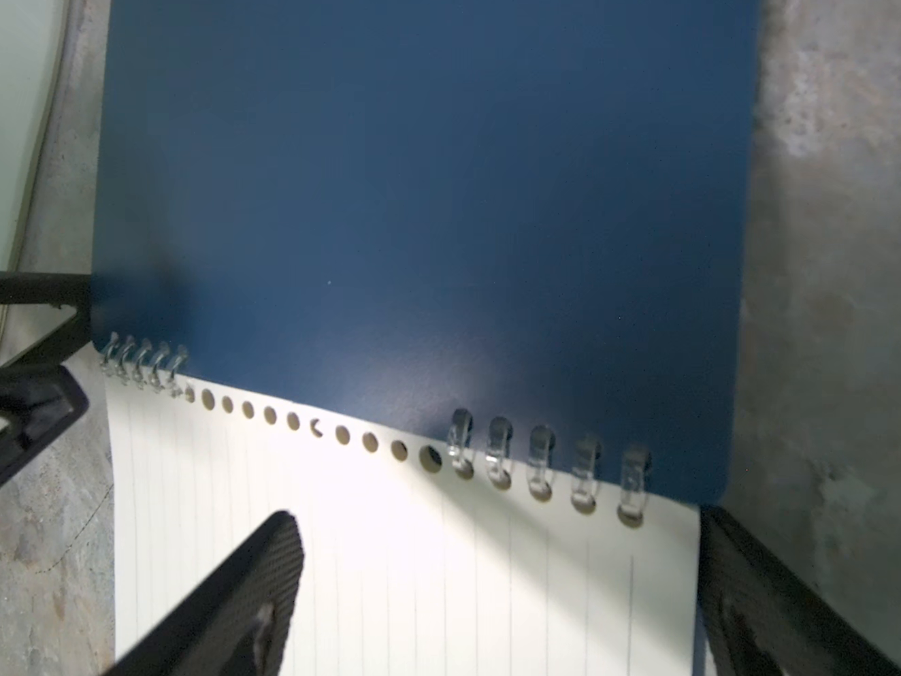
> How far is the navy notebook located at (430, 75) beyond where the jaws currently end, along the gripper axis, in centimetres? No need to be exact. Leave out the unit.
6
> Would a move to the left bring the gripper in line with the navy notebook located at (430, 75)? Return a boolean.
True
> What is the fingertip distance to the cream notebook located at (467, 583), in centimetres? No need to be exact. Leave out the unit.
3
